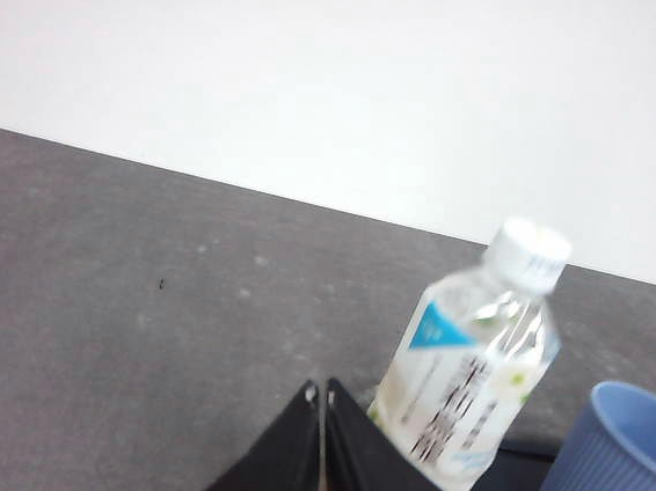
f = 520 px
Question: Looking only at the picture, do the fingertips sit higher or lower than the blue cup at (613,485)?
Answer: higher

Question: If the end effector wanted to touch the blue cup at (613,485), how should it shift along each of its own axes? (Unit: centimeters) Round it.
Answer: right by 16 cm, down by 15 cm, forward by 13 cm

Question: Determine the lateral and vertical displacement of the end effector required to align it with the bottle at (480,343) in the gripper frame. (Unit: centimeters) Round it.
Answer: right by 6 cm, down by 3 cm

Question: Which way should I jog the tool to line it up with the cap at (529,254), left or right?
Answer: right

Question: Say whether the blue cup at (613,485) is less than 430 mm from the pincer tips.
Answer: yes

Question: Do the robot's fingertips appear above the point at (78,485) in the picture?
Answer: yes

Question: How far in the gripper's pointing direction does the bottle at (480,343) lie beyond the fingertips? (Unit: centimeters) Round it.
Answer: approximately 9 cm

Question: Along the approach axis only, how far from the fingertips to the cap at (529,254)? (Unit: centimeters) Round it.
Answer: approximately 9 cm

